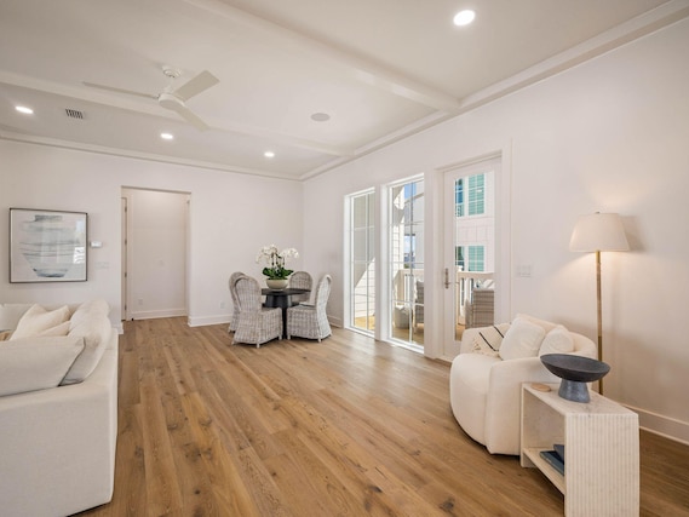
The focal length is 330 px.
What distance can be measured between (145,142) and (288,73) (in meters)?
3.05

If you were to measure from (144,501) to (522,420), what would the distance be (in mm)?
2139

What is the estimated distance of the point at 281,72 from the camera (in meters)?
3.03

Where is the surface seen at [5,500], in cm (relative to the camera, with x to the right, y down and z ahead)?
(-150, 107, 148)

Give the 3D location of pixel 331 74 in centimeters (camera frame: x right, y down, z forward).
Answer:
(-12, -166, 299)

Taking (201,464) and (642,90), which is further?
(642,90)

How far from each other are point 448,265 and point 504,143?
4.76ft

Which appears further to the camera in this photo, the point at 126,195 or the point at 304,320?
the point at 126,195

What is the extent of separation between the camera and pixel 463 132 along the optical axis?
3.69m

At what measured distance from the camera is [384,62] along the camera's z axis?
2.88 metres

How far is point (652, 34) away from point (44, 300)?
7305mm

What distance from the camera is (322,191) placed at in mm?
6409

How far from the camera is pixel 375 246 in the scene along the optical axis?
5032 mm

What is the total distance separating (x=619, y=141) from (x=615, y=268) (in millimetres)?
964

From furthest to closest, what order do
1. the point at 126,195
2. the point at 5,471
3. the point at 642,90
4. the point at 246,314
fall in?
the point at 126,195
the point at 246,314
the point at 642,90
the point at 5,471

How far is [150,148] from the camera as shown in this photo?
5193mm

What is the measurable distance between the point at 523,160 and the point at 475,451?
8.26 ft

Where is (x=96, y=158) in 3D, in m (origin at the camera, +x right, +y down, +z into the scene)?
(-3.84, -1.56, 5.15)

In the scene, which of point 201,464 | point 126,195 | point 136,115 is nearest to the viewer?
point 201,464

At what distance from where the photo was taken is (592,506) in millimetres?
1562

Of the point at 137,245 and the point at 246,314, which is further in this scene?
the point at 137,245

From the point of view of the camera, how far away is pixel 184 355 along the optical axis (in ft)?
13.9

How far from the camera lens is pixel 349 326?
5832 millimetres
